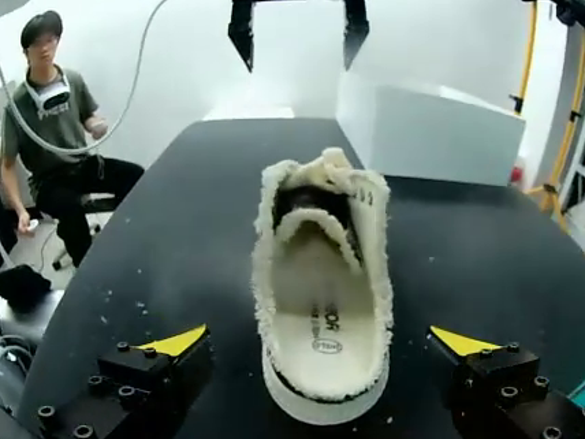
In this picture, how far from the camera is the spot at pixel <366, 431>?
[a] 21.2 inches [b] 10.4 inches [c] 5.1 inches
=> c
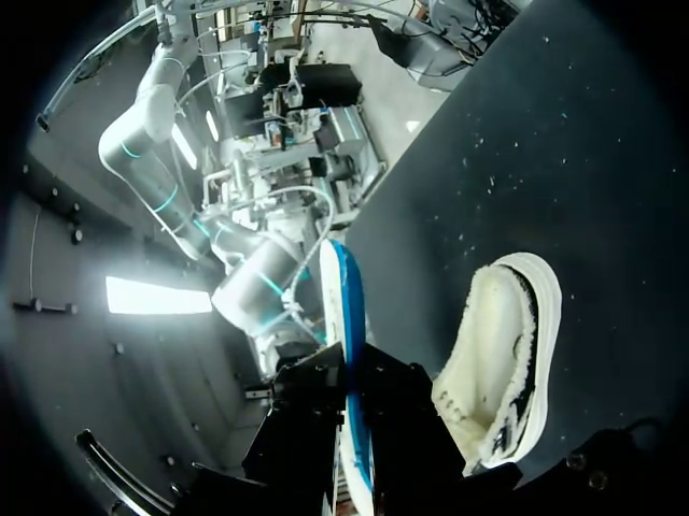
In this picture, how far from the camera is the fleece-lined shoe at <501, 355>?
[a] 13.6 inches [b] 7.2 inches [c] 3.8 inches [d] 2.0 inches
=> b
